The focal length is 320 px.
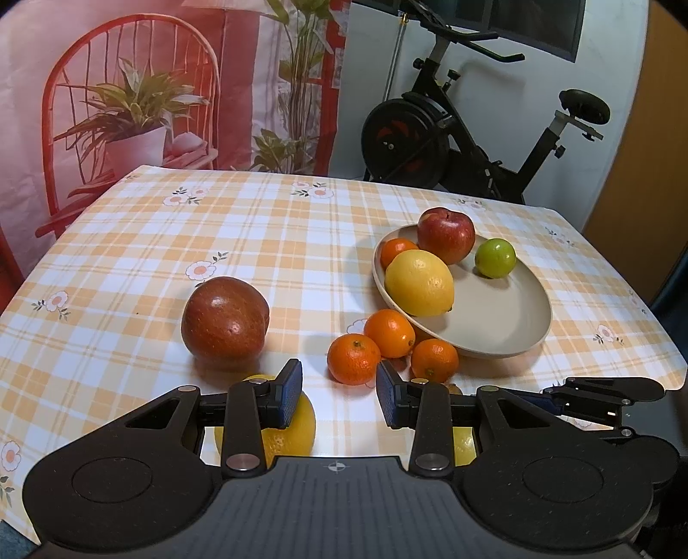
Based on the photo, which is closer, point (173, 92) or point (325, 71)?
point (173, 92)

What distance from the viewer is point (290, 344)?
0.248 metres

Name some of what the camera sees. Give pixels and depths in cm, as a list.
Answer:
- table (257, 224): 37.3 cm
- dark red apple (224, 318): 18.9 cm

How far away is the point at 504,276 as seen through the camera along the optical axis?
0.324 m

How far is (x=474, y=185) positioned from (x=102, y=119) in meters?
1.262

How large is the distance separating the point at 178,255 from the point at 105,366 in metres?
0.149

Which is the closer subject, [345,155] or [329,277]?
[329,277]

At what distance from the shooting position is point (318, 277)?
1.022 ft

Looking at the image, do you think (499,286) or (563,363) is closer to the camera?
(563,363)

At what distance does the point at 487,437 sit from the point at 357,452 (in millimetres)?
136

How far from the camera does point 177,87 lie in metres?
0.497

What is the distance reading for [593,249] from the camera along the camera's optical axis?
0.473 m

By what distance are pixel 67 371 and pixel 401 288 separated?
0.289 meters

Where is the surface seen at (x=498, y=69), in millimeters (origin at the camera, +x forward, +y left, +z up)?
(1069, -739, 1013)

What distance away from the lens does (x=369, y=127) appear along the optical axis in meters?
1.416

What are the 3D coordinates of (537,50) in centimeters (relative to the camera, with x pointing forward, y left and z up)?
(88.6, -87.4, 104.6)

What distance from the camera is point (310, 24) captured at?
2.190ft

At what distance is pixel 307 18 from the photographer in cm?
64.6
